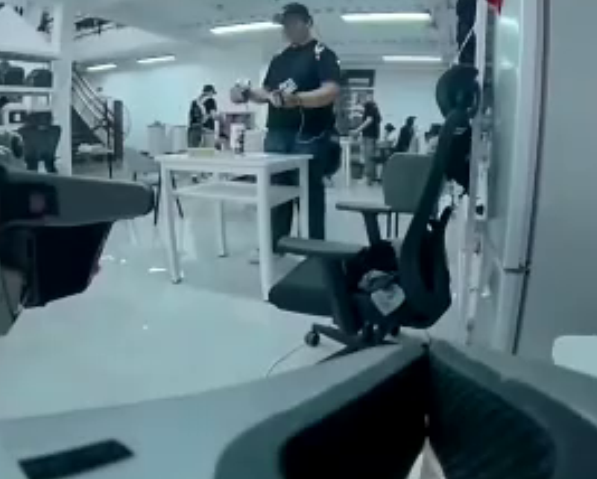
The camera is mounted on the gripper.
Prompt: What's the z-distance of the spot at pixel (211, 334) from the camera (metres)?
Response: Approximately 1.691 m.

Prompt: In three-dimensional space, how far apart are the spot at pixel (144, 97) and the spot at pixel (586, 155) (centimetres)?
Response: Roughly 581.2 cm.

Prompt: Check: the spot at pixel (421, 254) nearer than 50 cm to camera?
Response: No

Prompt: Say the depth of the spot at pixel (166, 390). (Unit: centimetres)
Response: Estimated at 133.2 cm.

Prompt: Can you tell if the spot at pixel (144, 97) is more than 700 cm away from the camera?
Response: No

